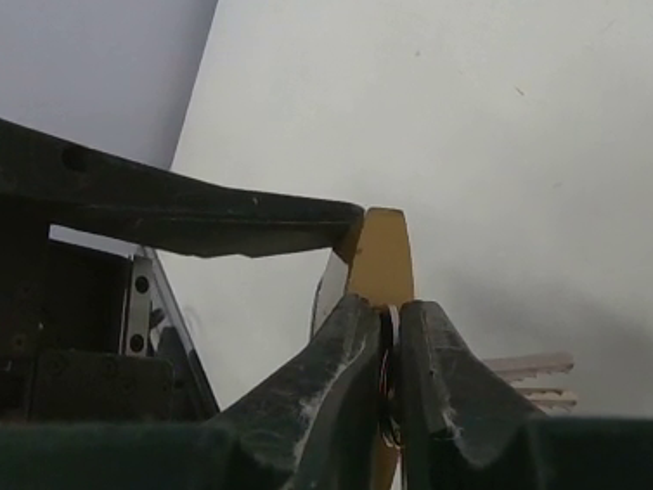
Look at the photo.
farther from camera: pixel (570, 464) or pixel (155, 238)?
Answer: pixel (155, 238)
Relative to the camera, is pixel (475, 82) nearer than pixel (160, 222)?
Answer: no
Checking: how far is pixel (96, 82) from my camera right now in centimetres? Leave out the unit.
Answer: 74.1
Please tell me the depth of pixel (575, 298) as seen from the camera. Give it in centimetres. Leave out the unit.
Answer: 24.0
